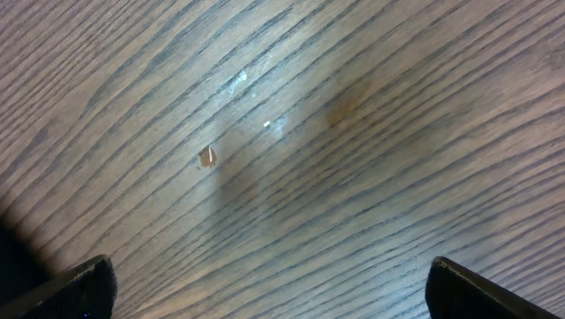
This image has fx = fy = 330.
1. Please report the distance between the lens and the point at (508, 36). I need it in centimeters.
15.2 cm
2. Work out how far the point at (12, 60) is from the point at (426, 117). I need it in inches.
8.7 in
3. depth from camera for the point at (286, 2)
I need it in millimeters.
155 mm
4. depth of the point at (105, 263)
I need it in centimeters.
8.9 cm
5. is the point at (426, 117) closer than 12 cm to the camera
no
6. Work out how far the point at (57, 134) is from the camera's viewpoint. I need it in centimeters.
17.8 cm
